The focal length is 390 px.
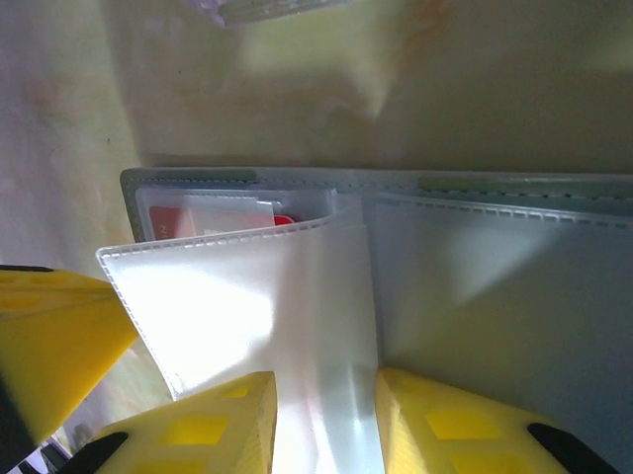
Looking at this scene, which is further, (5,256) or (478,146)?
(5,256)

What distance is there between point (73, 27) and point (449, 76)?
0.420 feet

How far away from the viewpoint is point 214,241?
0.296 feet

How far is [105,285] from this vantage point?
12.4 centimetres

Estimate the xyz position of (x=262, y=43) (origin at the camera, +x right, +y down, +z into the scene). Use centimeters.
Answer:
(-1.3, -4.3, 8.5)

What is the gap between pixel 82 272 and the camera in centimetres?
19.3

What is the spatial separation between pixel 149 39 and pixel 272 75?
4.6 cm

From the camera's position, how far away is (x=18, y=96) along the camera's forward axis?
0.170 meters

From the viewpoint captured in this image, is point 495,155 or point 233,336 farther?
point 233,336

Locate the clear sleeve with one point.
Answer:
(247, 295)

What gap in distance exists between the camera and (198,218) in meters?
0.108

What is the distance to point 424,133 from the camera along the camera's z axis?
7.1 centimetres

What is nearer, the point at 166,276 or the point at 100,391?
the point at 166,276

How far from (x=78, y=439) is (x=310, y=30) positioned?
0.390 m

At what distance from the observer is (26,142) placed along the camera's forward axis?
0.598 ft

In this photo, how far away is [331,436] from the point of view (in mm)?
105

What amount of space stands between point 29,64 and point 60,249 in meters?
0.092

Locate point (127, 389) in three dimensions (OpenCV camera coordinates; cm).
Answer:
(-10.6, 8.4, 21.1)
